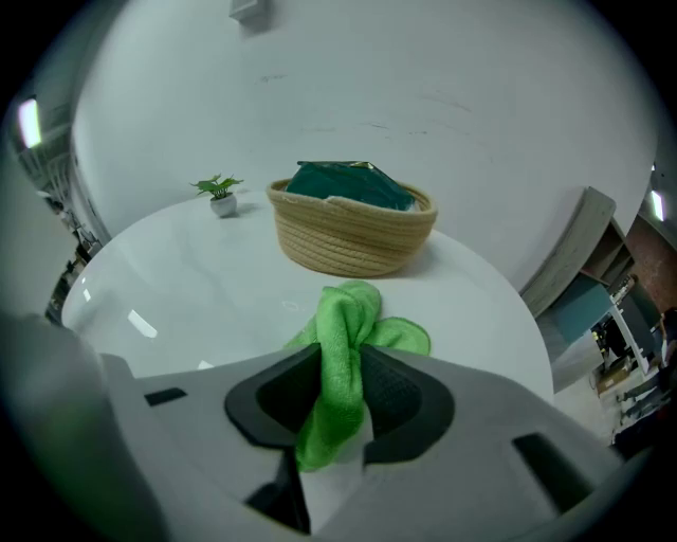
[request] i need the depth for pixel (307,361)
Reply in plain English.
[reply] The depth is 8.4 cm.
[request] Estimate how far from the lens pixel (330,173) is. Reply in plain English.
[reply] 19.2 cm from the camera.
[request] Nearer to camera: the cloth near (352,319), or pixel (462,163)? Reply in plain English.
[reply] It's the cloth near (352,319).
